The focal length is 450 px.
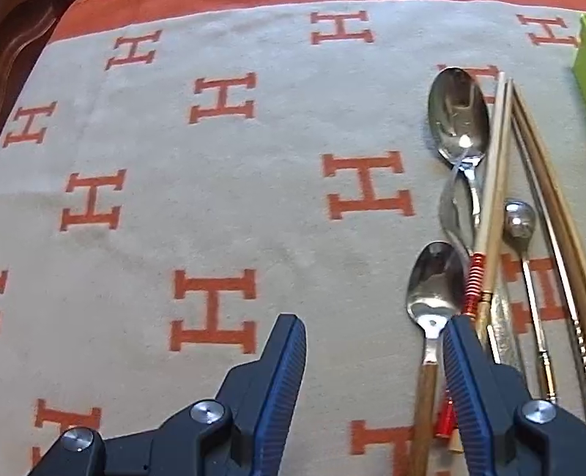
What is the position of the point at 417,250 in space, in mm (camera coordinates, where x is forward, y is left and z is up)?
(231, -65, -7)

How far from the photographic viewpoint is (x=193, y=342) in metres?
0.225

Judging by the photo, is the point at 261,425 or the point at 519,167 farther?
the point at 519,167

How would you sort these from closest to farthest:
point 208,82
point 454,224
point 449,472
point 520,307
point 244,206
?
point 449,472 < point 520,307 < point 454,224 < point 244,206 < point 208,82

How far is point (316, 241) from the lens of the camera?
242mm

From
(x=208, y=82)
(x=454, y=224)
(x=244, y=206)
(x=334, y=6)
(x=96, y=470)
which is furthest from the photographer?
(x=334, y=6)

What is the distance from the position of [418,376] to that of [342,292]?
57 mm

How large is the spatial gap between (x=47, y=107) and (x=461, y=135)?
0.321 m

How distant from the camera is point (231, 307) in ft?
0.758

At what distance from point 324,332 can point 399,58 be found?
0.662ft

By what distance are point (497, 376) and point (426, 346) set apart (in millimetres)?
118

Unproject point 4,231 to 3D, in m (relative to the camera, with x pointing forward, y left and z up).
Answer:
(0.276, 0.209, 0.000)

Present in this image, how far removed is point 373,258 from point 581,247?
0.385ft

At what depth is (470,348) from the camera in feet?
0.325

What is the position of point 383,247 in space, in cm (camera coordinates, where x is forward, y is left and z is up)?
(23.5, -4.7, -0.5)

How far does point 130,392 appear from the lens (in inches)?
8.52

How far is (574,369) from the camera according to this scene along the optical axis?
18.8cm

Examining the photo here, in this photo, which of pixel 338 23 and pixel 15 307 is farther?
pixel 338 23

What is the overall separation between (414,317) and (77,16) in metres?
0.429

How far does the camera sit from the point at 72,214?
0.895ft

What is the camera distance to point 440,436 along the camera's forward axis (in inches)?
7.22

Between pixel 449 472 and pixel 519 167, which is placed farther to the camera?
pixel 519 167

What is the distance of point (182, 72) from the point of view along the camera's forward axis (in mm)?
320
